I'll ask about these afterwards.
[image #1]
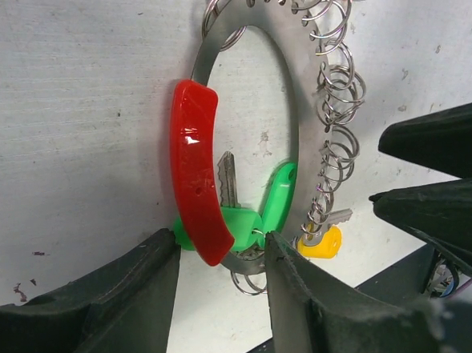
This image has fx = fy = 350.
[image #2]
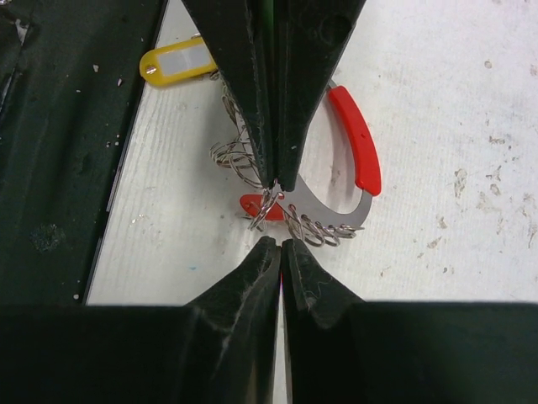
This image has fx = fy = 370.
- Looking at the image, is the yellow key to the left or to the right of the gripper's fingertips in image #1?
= right
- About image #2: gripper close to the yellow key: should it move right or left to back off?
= right
